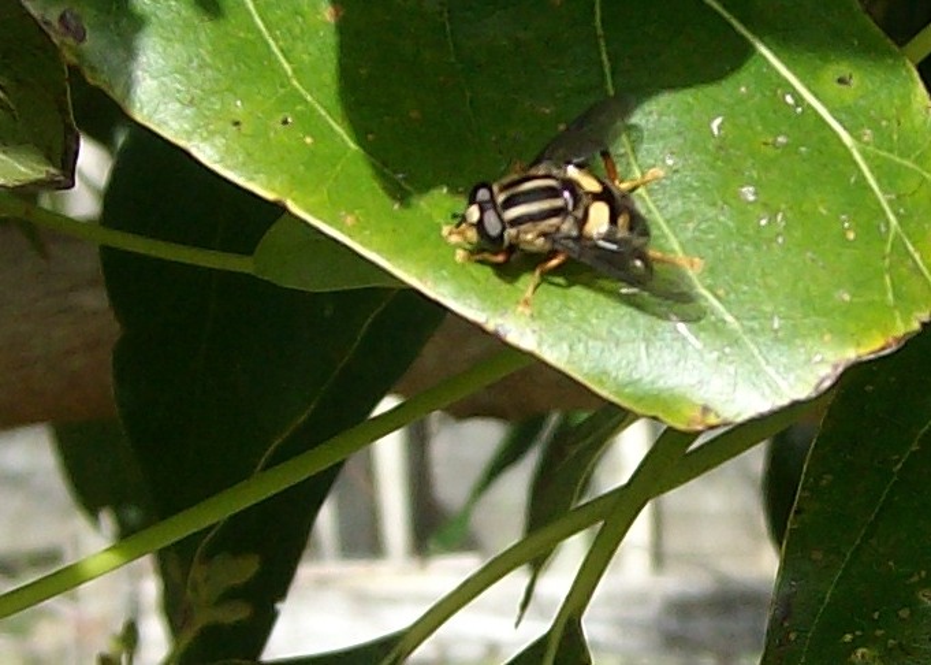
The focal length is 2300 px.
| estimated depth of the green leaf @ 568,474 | 18.2cm |
